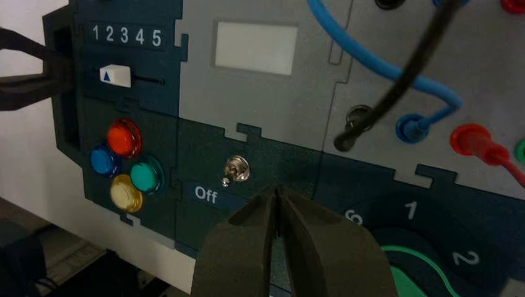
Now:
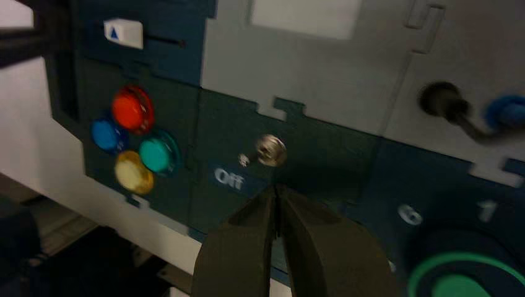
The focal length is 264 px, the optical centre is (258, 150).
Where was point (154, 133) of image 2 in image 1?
[142, 157]
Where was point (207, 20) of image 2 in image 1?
[181, 63]
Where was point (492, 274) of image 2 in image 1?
[411, 261]
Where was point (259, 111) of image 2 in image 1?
[226, 134]
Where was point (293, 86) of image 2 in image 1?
[250, 113]
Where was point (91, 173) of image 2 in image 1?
[90, 196]
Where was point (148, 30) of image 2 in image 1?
[135, 73]
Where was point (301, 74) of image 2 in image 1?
[255, 103]
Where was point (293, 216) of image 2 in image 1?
on the gripper
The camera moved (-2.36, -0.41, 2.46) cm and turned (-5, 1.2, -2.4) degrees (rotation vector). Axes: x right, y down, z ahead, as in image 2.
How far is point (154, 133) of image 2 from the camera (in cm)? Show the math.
In image 1: (142, 157)
Lens distortion: small
Without the rotation = (142, 157) rotated by (5, -1.2, 2.4) degrees = (135, 129)
Disparity in x = 135 − 154 = -19 px
Pixels from centre = 135 − 258 = -123 px
Depth = (focal length × move right − pixels from centre × move ahead) ÷ disparity = (264 × (-2.36) − (-123) × 2.46) ÷ (-19) = (-623.04 − (-302.58)) ÷ (-19) = -320.46 ÷ (-19) = 16.9 cm
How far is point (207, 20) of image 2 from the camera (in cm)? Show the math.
In image 1: (181, 63)
Lens distortion: small
Without the rotation = (181, 63) rotated by (5, -1.2, 2.4) degrees = (177, 33)
Disparity in x = 177 − 207 = -30 px
Pixels from centre = 177 − 258 = -81 px
Depth = (focal length × move right − pixels from centre × move ahead) ÷ disparity = (264 × (-2.36) − (-81) × 2.46) ÷ (-30) = (-623.04 − (-199.26)) ÷ (-30) = -423.78 ÷ (-30) = 14.1 cm
